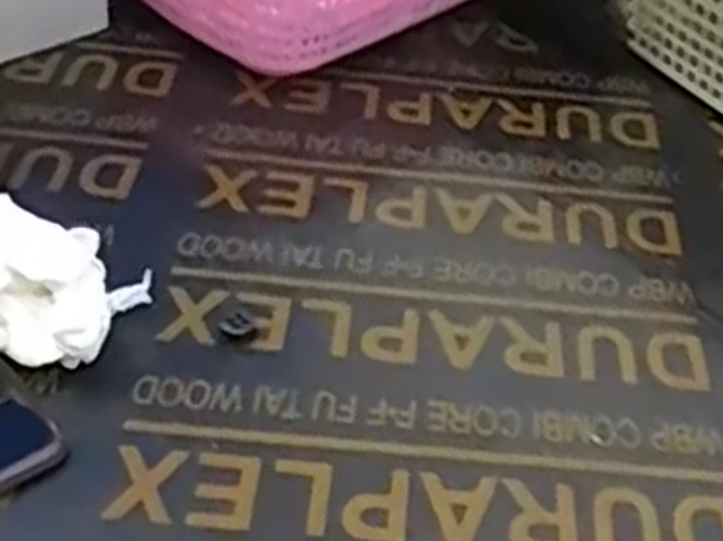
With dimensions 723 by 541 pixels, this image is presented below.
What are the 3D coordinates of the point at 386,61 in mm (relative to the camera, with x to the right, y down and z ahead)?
(16, -133, 694)

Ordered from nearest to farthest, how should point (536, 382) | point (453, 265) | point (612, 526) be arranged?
point (612, 526), point (536, 382), point (453, 265)

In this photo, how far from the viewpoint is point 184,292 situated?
533 mm

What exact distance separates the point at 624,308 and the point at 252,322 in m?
0.187

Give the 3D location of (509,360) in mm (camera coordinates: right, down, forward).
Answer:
(71, 43, 516)

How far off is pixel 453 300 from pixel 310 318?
7.2 centimetres

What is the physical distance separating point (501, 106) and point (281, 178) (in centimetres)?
15.7

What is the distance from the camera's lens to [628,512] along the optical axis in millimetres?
455

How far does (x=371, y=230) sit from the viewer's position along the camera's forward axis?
581mm

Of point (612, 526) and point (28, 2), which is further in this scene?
point (28, 2)

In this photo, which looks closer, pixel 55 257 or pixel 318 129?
pixel 55 257

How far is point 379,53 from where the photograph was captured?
699mm

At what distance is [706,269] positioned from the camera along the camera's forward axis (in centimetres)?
57.2

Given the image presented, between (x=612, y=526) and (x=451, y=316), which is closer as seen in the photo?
(x=612, y=526)

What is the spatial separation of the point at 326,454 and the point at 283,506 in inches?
1.24

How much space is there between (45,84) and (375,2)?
0.671 ft

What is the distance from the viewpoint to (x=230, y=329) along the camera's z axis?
1.669 feet

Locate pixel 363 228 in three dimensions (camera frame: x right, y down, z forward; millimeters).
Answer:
(1, -22, 581)

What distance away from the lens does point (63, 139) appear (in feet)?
2.032

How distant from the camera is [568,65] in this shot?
0.718m

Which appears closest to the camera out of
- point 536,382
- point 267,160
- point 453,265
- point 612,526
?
point 612,526

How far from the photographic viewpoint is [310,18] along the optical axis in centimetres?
64.4

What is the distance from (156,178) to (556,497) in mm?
282
